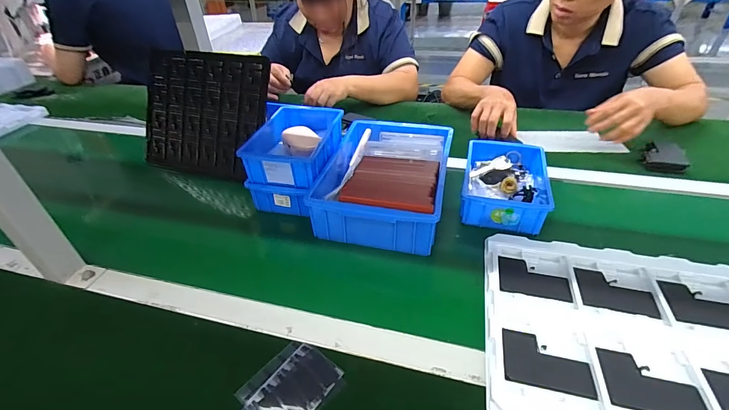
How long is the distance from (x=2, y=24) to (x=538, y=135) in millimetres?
2185

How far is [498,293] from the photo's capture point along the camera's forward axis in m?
0.475

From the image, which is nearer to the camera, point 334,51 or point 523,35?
point 523,35

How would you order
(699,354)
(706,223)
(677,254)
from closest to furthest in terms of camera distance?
(699,354), (677,254), (706,223)

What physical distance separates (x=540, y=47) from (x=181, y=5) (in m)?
0.855

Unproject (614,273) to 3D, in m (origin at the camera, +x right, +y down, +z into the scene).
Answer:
(0.348, 0.096, 0.505)

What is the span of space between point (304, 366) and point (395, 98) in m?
0.806

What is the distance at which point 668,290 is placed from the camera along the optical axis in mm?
481

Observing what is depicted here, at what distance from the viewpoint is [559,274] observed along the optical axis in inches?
19.99

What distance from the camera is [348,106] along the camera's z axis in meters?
0.994

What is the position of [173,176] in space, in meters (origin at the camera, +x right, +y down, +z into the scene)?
(-0.463, -0.069, 0.846)

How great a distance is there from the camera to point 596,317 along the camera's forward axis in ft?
1.477

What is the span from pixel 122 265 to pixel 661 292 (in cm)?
87.2

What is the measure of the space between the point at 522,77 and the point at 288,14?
72.1 cm

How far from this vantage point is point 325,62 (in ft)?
3.675

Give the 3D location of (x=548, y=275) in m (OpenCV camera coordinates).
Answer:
(0.259, 0.099, 0.508)

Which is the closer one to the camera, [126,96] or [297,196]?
[297,196]

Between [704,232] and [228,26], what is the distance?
83.10 inches

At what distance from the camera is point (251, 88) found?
707 mm

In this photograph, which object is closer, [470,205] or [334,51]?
[470,205]

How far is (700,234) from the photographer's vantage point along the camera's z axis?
817mm

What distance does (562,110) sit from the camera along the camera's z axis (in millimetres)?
972

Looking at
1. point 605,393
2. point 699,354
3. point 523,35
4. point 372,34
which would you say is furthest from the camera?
point 372,34
